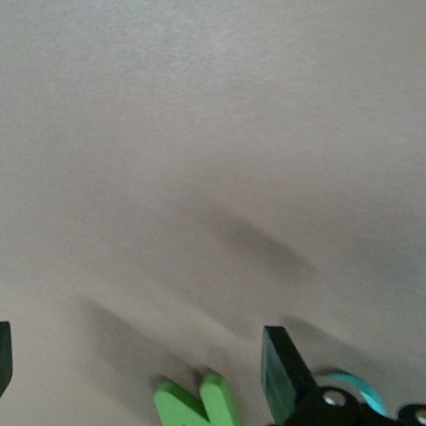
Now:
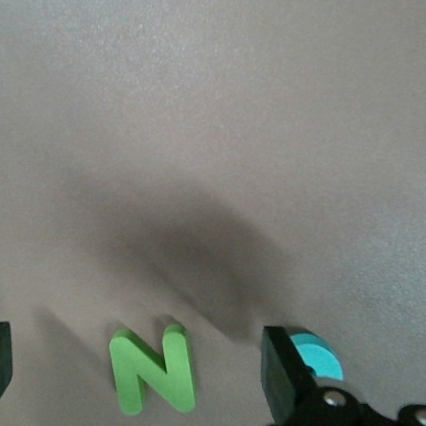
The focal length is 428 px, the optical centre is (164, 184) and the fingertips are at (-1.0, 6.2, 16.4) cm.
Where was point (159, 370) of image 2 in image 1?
[203, 420]
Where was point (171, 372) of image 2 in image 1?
[213, 421]
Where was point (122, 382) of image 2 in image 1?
out of view
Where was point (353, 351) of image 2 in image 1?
[400, 391]
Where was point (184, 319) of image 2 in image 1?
[220, 368]
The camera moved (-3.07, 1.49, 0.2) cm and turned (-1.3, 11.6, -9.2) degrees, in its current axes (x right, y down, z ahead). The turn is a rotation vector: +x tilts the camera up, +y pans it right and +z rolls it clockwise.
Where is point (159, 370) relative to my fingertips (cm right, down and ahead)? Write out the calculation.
Match in image 1: (203, 420)
Lens distortion: small
With the camera's turn undone = (203, 420) rotated by (1.3, -11.6, 9.2) degrees = (79, 406)
Parallax in x = 79 − 159 = -80 px
Pixels from centre = 79 − 164 = -85 px
Depth = (focal length × move right − pixels from centre × move ahead) / parallax = (428 × (-3.07) − (-85) × 0.2) / (-80) = (-1313.96 − (-17)) / (-80) = -1296.96 / (-80) = 16.2 cm
Right of the camera = (x − centre x) × depth / focal length = (159 − 164) × 16.2 / 428 = -0.2 cm
Down from the camera = (y − centre y) × depth / focal length = (370 − 184) × 16.2 / 428 = 7.0 cm
From the fingertips = (right, down, depth) − fingertips = (-0.2, 7.0, 16.2) − (-1.0, 6.2, 16.4) = (0.8, 0.8, -0.2) cm
Would closing now pinch that exact spot? yes
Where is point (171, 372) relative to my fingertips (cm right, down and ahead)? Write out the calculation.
Match in image 1: (213, 421)
Lens distortion: small
With the camera's turn undone = (213, 421) rotated by (1.3, -11.6, 9.2) degrees = (89, 408)
Parallax in x = 89 − 171 = -82 px
Pixels from centre = 89 − 164 = -75 px
Depth = (focal length × move right − pixels from centre × move ahead) / parallax = (428 × (-3.07) − (-75) × 0.2) / (-82) = (-1313.96 − (-15)) / (-82) = -1298.96 / (-82) = 15.8 cm
Right of the camera = (x − centre x) × depth / focal length = (171 − 164) × 15.8 / 428 = 0.3 cm
Down from the camera = (y − centre y) × depth / focal length = (372 − 184) × 15.8 / 428 = 6.9 cm
From the fingertips = (right, down, depth) − fingertips = (0.3, 6.9, 15.8) − (-1.0, 6.2, 16.4) = (1.3, 0.7, -0.6) cm
Would closing now pinch that exact spot? yes
